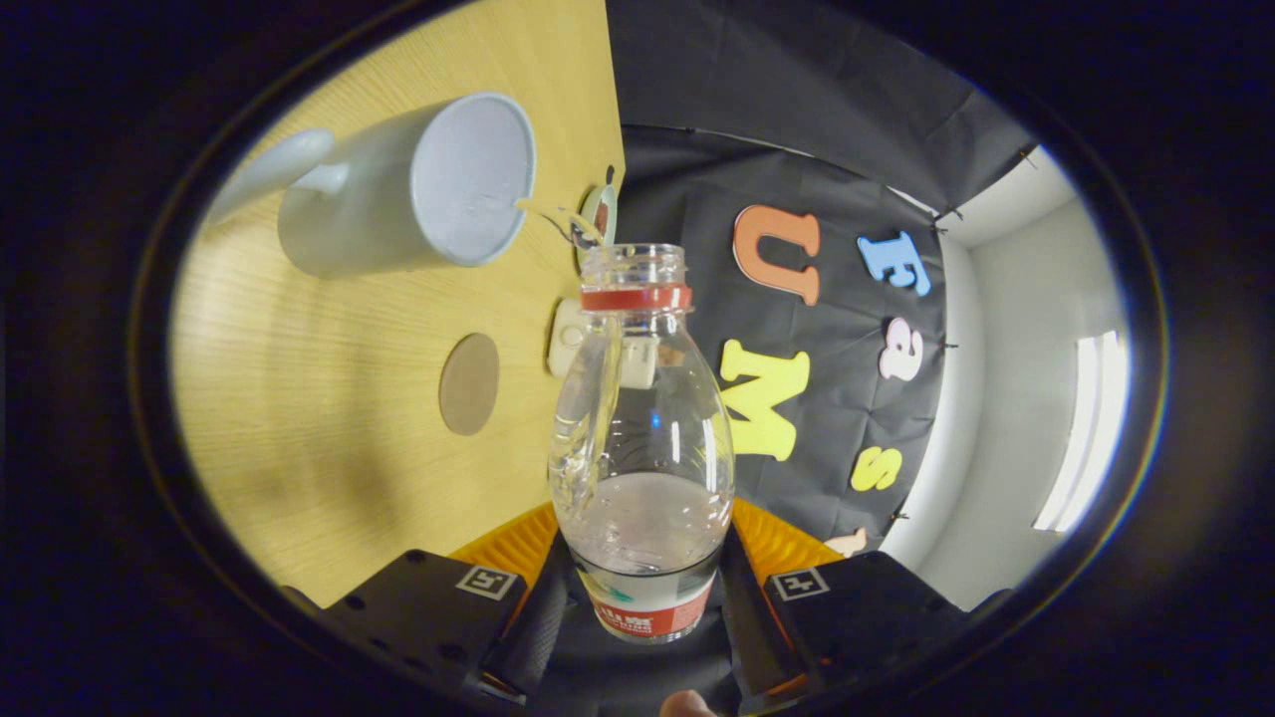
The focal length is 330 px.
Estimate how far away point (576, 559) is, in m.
0.100
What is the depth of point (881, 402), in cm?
91.4
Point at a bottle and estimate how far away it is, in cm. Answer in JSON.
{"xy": [639, 451], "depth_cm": 9.0}
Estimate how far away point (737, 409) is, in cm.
83.4
